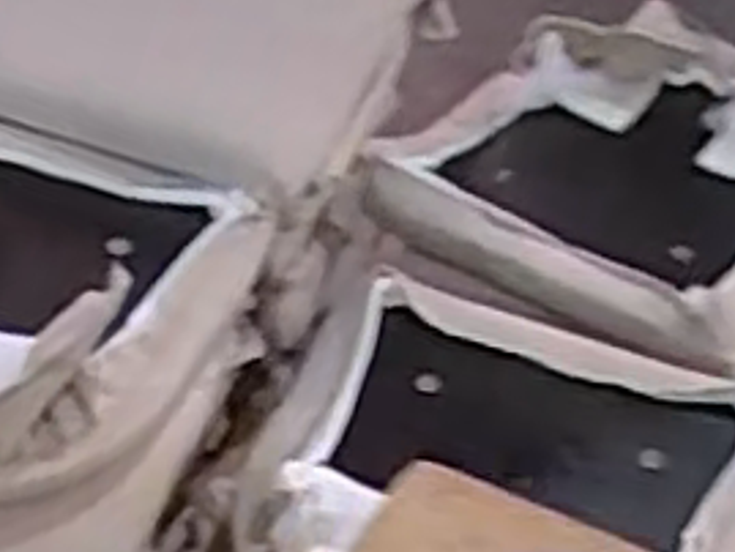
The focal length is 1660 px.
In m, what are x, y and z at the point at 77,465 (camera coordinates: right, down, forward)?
(-0.239, 0.156, 1.365)

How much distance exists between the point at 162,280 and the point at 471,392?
12.58 inches

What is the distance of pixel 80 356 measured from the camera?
134.8 cm

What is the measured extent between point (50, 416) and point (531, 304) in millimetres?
576

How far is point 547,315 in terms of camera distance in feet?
5.661

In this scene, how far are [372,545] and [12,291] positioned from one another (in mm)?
914

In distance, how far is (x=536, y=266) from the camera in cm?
174.1

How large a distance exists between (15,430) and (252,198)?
1.278ft

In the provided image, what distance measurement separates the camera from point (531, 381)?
1638 mm

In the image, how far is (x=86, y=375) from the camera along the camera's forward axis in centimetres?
136.0

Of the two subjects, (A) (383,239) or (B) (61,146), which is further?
(A) (383,239)

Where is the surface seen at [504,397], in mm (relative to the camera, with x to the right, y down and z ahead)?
(131, 117, 1621)

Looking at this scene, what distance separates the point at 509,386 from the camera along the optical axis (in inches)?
64.21

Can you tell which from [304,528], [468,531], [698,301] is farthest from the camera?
[698,301]

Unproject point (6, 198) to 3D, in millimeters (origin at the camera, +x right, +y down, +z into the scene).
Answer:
(-356, -77, 1622)

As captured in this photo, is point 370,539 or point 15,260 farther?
point 15,260

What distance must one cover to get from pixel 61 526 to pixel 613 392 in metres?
0.553

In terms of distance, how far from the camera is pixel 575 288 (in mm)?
1717

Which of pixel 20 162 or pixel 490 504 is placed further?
pixel 20 162

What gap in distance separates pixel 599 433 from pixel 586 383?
71 millimetres

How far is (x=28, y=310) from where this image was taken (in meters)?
1.467

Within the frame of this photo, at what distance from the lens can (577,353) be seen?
1.663 meters

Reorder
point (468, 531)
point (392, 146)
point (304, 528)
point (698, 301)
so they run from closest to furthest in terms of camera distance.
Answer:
point (468, 531) → point (304, 528) → point (698, 301) → point (392, 146)
